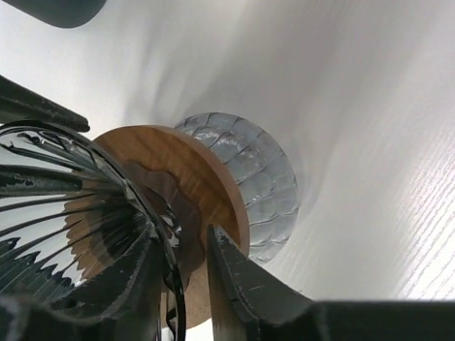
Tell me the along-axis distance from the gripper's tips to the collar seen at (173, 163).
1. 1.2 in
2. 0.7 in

1. 1.2 in

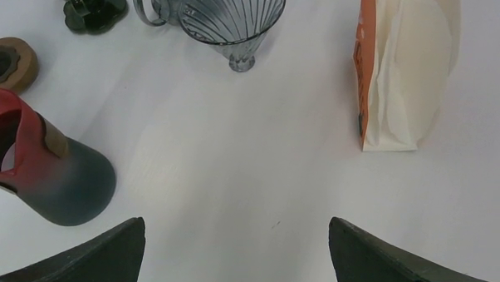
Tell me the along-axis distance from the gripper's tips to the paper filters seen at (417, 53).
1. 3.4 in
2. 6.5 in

2. 6.5 in

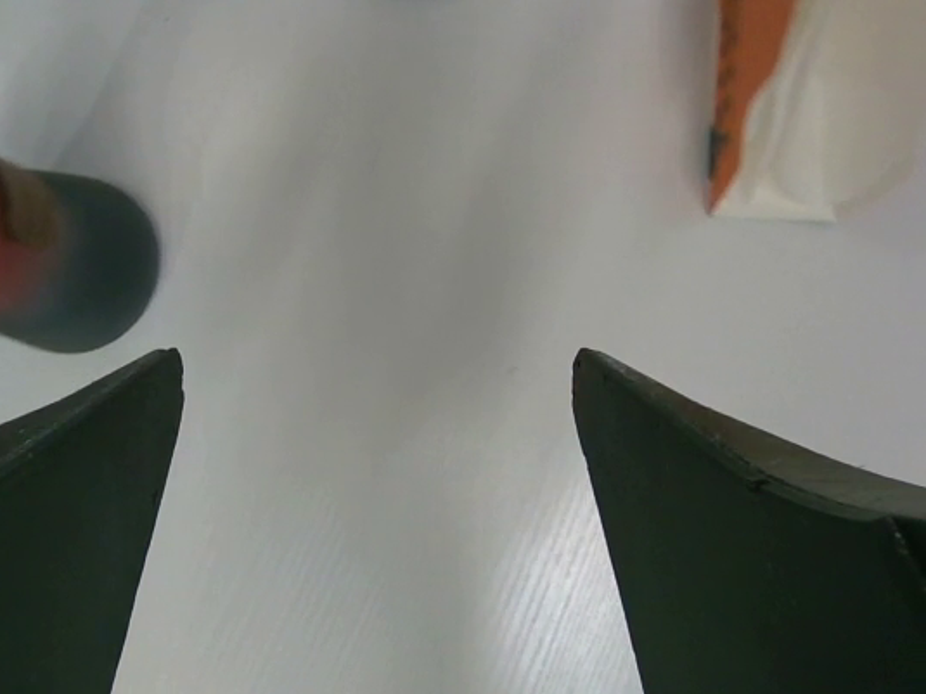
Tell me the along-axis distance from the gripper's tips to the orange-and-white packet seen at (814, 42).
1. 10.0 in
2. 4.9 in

2. 4.9 in

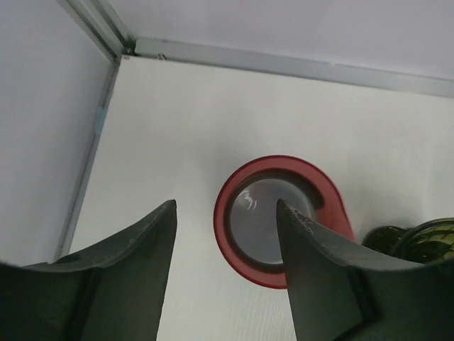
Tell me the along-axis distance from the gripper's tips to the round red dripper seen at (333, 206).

0.2 in

